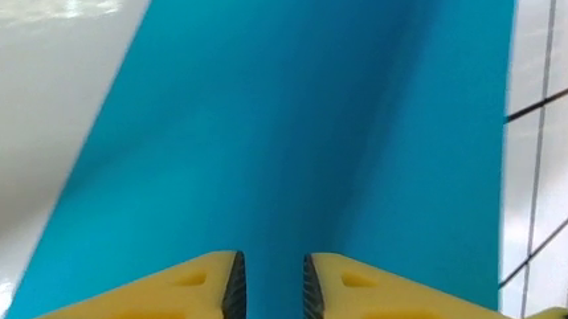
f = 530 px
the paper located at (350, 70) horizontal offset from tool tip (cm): 2.4 right
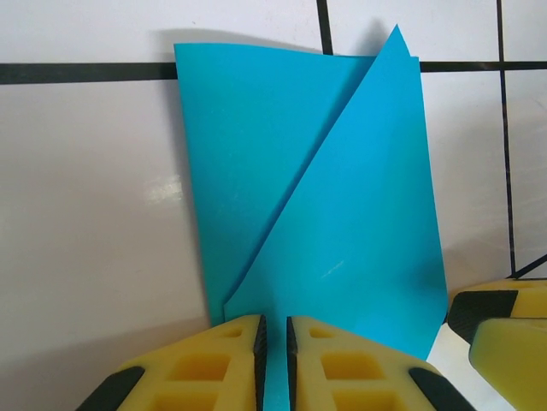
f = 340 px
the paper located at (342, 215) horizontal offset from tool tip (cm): 2.1 right
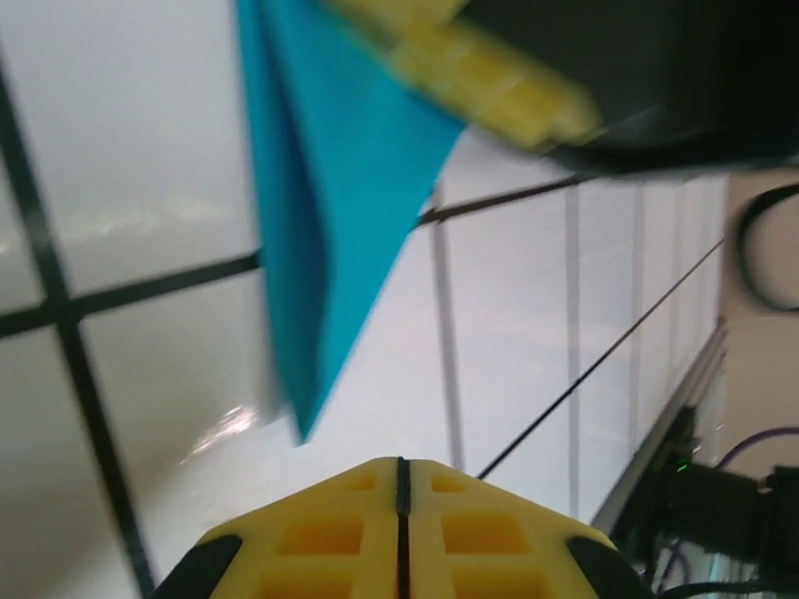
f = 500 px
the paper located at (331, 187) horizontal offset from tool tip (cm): 1.7 left
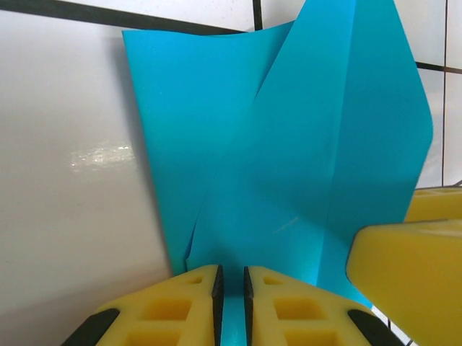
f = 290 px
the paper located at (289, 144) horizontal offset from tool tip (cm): 1.9 right
